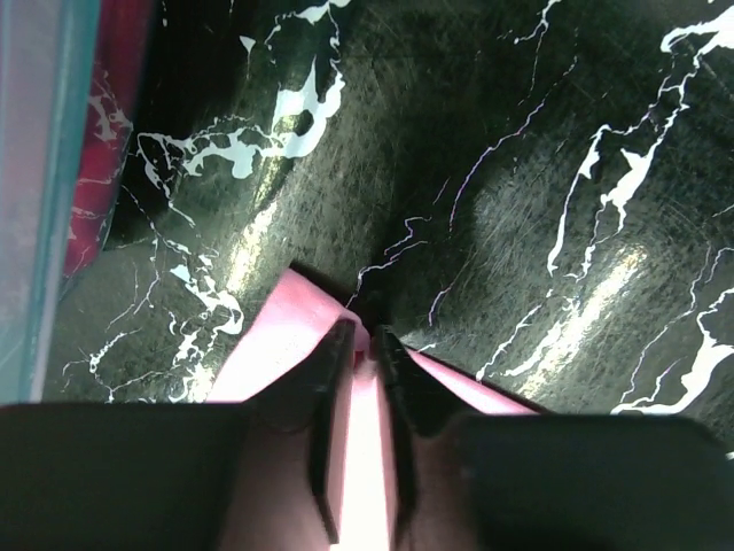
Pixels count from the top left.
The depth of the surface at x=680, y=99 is 11.2 centimeters.
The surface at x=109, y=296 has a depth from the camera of 15.7 centimeters.
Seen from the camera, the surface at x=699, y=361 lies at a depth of 14.5 centimeters.
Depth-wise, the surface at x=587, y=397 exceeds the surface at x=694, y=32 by 5.0 centimeters.
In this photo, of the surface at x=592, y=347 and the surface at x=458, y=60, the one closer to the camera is the surface at x=458, y=60.
